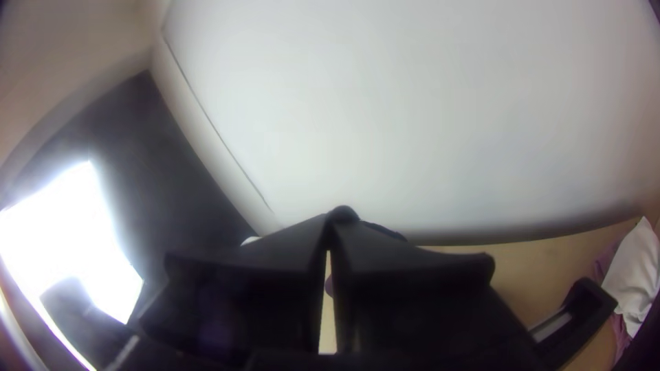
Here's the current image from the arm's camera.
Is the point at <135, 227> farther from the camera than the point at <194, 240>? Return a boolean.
false
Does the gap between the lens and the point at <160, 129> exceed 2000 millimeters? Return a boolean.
false
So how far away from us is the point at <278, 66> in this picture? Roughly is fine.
672 millimeters
